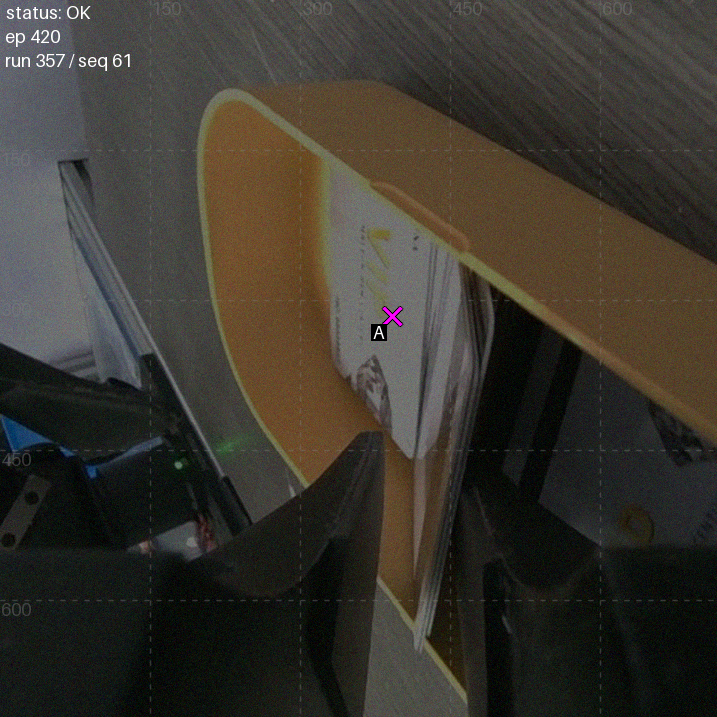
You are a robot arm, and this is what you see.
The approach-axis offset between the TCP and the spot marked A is 0.04 meters.
